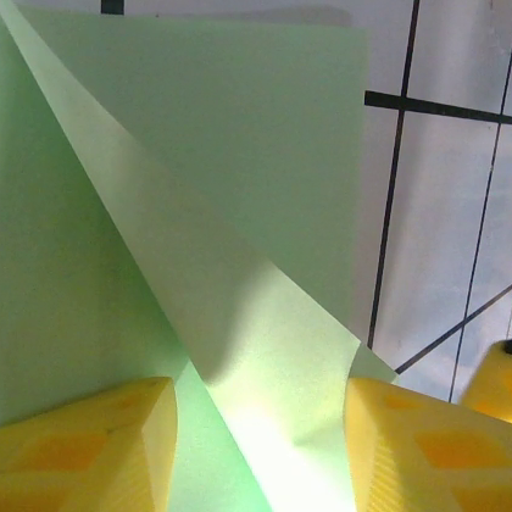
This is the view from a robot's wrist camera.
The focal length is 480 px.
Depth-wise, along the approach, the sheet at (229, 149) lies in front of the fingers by 2.5 centimeters.
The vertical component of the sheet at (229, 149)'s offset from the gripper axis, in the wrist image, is 4.3 centimeters up.
